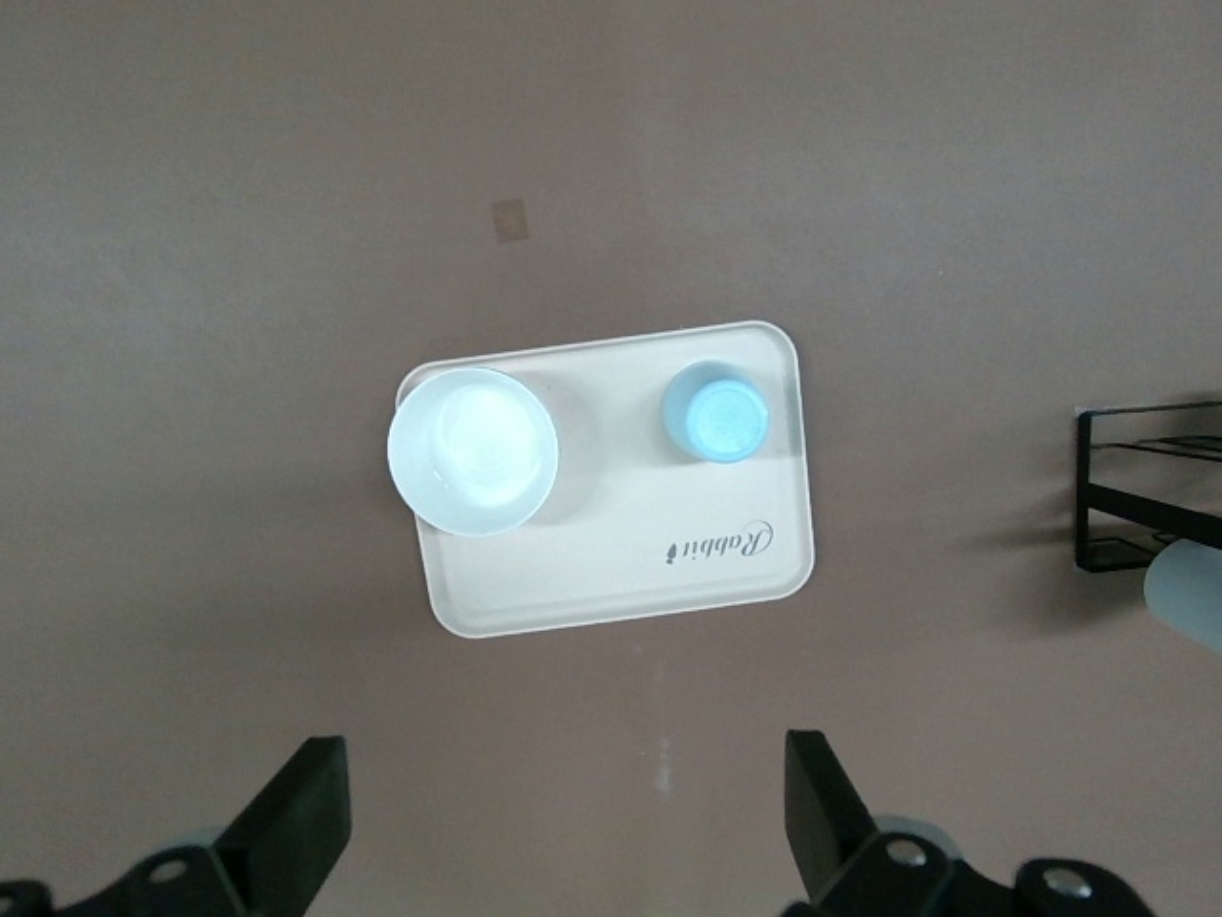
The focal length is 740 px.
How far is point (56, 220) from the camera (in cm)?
53.9
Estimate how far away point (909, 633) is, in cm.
60.7
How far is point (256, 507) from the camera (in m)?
0.577
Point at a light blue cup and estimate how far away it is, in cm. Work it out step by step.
Location: (715, 415)
Opposite edges: (681, 448), (748, 380)
Apparent size = √((748 - 681)² + (448 - 380)²) = 95 px
Actual size ≈ 6.2 cm
Distance from the camera = focal length × actual size / apparent size = 740 × 6.2 / 95 = 48.3 cm
